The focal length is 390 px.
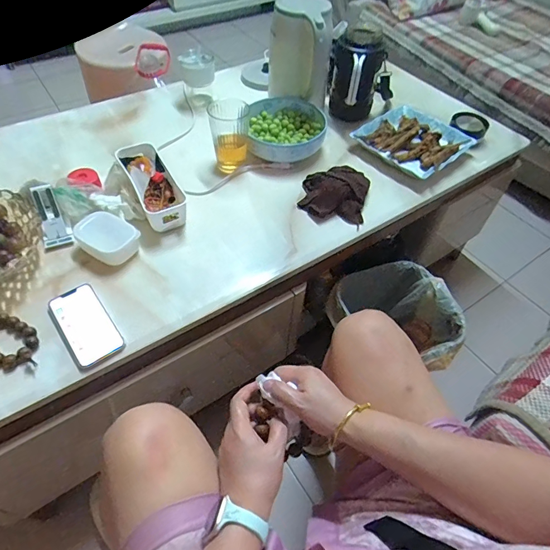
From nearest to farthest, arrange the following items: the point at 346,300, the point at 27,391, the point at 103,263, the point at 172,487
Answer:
the point at 172,487 < the point at 27,391 < the point at 103,263 < the point at 346,300

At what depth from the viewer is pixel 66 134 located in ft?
3.05

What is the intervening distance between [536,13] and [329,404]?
2011 millimetres

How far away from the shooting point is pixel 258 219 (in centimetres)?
78.2

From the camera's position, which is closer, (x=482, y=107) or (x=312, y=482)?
(x=312, y=482)

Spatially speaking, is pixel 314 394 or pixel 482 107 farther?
pixel 482 107

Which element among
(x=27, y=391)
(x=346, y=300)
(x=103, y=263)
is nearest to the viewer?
(x=27, y=391)

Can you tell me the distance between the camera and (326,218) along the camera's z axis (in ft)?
2.60

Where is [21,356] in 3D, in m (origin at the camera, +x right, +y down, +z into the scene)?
(-0.372, 0.119, 0.575)

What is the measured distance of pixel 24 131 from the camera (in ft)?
3.08

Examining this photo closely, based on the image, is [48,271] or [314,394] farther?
[48,271]

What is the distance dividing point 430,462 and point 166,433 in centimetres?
29.4

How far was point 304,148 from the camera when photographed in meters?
0.87

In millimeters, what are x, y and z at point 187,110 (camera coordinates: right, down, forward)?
(-226, -427, 1013)

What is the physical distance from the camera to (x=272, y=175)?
86.8 cm

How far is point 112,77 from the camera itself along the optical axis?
127.0 cm

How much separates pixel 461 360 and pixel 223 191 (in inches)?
32.61

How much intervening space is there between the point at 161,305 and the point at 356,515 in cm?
41.3

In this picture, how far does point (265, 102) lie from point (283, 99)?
0.145ft

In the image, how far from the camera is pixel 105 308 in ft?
2.08

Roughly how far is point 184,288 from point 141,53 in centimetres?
95.8

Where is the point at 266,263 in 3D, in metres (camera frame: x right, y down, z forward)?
(-0.015, -0.021, 0.720)

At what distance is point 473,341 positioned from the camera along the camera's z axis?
4.594ft
